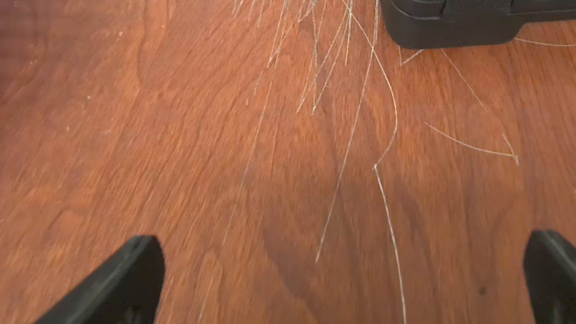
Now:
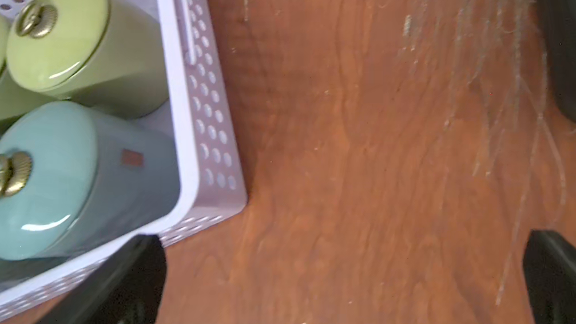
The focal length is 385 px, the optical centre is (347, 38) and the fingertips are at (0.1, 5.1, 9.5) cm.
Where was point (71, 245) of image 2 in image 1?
out of view
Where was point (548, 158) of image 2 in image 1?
[380, 88]
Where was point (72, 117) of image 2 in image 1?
out of view
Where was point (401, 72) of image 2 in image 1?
[222, 13]
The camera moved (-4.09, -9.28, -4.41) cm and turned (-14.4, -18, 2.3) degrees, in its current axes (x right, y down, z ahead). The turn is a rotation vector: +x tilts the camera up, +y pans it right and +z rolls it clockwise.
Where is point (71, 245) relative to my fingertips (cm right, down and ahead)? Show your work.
In image 1: out of view, so can't triangulate
Depth ≈ 20.9 cm
Right of the camera ≈ -15.0 cm
Down from the camera ≈ 10.5 cm
From the fingertips = (right, down, depth) - fingertips = (-15.0, 10.5, 20.9) - (0.1, 5.1, 9.5) = (-15.1, 5.4, 11.4) cm
Between the fingers? no
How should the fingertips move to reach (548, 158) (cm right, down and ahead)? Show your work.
In image 1: (380, 88)
Lens distortion: small
Without the rotation = (380, 88) rotated by (14.4, 18, -2.3) degrees = (510, -14)
Parallax in y = -14 - 158 = -172 px
Pixels from centre = -14 - 38 = -52 px
Depth = (focal length × move down - pixels from centre × move ahead) / parallax = (385 × (-9.28) - (-52) × (-4.41)) / (-172) = (-3572.8 - 229.32) / (-172) = -3802.12 / (-172) = 22.1 cm
Right of the camera ≈ 11.6 cm
Down from the camera ≈ 6.4 cm
From the fingertips = (right, down, depth) - fingertips = (11.6, 6.4, 22.1) - (0.1, 5.1, 9.5) = (11.5, 1.3, 12.6) cm
Between the fingers? no
